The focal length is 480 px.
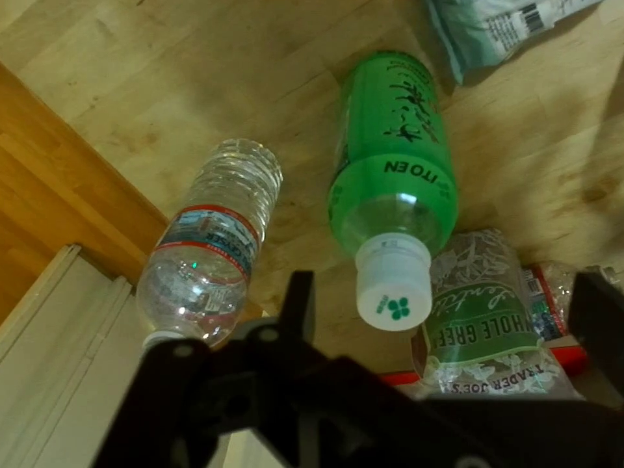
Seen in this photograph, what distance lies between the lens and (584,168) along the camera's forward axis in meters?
0.367

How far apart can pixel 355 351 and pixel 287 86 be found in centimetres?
31.3

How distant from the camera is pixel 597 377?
48.8 cm

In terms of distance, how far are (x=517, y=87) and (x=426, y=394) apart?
0.225 meters

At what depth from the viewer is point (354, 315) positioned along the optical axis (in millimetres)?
502

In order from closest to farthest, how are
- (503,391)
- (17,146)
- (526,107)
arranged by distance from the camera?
(503,391), (526,107), (17,146)

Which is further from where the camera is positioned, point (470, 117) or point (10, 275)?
point (10, 275)

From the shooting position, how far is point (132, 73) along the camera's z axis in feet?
1.189

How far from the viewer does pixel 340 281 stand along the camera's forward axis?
0.473 meters

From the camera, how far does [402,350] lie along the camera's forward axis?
20.78 inches

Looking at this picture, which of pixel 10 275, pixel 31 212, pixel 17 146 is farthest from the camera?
pixel 10 275

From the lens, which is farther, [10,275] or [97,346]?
[10,275]

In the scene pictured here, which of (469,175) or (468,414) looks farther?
(469,175)

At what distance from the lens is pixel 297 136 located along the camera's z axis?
1.240 feet

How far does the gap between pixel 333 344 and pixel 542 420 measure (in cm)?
45.8

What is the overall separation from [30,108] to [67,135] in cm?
11.5

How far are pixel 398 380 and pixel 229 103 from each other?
367 mm

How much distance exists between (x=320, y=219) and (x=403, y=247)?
241mm

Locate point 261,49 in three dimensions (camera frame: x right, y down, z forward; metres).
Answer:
(-0.035, -0.129, 0.339)

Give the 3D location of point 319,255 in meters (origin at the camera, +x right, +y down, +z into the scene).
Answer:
(0.008, 0.020, 0.455)

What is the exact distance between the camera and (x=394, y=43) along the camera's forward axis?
325 millimetres

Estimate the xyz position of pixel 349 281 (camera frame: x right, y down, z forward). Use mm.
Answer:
(38, 47, 471)

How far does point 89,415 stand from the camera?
161.7 cm
